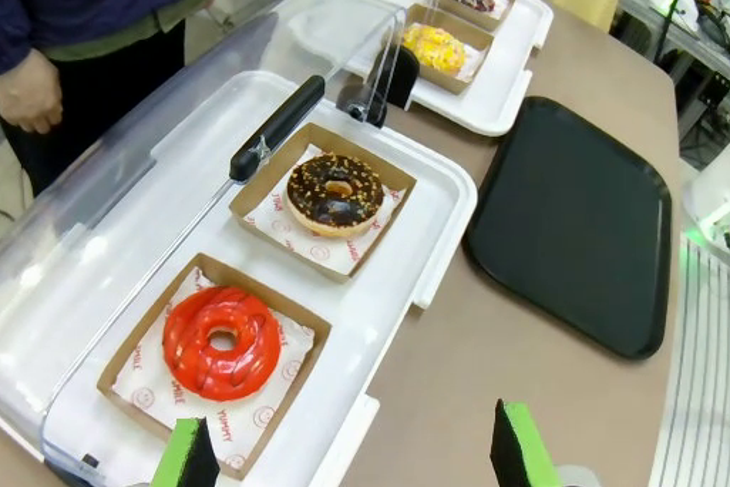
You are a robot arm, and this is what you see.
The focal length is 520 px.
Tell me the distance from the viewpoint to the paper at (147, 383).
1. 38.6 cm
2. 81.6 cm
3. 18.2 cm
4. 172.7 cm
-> 1.
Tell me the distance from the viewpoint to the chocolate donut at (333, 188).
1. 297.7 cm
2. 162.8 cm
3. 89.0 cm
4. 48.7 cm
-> 4.
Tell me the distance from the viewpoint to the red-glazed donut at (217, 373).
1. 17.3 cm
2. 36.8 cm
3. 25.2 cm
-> 2.
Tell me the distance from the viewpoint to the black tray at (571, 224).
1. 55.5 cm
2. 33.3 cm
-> 1.
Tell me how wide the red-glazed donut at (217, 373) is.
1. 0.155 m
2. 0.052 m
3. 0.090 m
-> 3.
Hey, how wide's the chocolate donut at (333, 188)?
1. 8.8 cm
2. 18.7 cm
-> 1.
